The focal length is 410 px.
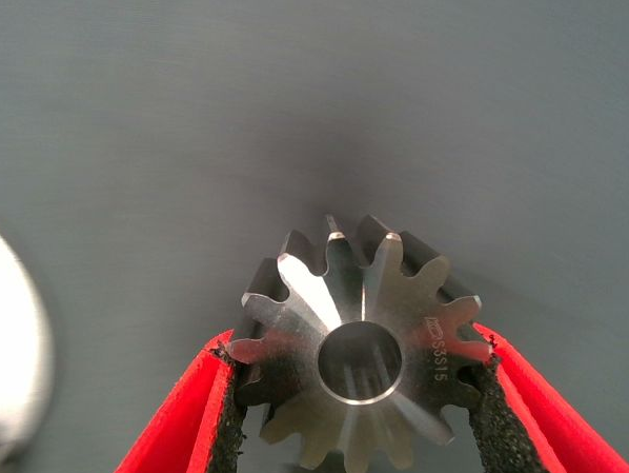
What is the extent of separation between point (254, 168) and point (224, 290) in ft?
0.16

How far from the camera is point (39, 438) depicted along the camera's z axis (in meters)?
0.16

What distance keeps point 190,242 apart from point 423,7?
0.388ft

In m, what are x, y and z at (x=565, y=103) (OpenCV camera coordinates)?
(0.100, -0.053, 0.158)

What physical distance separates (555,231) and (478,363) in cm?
12.3

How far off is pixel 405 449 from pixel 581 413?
0.17 metres

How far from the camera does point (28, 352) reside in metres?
0.14

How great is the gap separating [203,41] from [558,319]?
7.44 inches

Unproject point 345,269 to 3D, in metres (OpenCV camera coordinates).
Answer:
(0.006, 0.006, 0.074)

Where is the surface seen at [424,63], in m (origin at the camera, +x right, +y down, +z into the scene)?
(0.040, -0.063, 0.145)

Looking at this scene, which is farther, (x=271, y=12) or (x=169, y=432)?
(x=271, y=12)

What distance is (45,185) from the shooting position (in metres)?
0.13

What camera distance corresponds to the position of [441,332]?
75 millimetres

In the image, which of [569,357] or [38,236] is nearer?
[38,236]

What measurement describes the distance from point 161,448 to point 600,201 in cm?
18.9

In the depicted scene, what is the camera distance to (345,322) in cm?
7.4

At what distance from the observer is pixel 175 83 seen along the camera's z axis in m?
0.13

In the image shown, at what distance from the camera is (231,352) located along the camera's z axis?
77 millimetres

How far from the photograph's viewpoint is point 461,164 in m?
0.16

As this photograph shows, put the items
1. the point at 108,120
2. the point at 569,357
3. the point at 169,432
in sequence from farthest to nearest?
the point at 569,357 > the point at 108,120 > the point at 169,432

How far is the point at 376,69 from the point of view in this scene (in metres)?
0.14

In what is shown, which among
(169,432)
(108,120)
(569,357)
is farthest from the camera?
(569,357)

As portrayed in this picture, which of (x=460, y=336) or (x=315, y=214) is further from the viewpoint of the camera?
(x=315, y=214)
